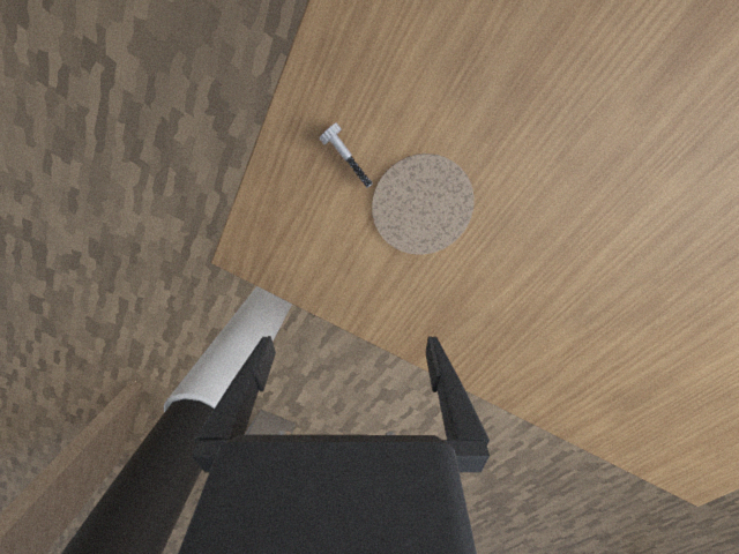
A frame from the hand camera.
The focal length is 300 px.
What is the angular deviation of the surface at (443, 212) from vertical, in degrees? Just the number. 90
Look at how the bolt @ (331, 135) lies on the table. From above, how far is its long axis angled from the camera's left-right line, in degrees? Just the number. 52
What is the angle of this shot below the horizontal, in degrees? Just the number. 62
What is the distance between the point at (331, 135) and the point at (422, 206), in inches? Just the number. 4
